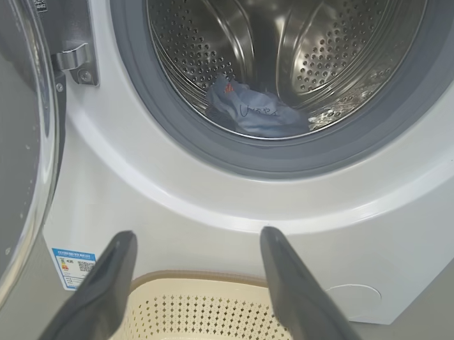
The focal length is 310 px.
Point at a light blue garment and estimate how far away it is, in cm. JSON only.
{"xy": [265, 119], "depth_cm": 43.4}
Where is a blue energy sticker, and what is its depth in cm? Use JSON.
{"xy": [75, 263], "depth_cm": 47.2}
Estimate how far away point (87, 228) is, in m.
0.419
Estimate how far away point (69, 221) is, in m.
0.411
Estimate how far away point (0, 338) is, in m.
0.470
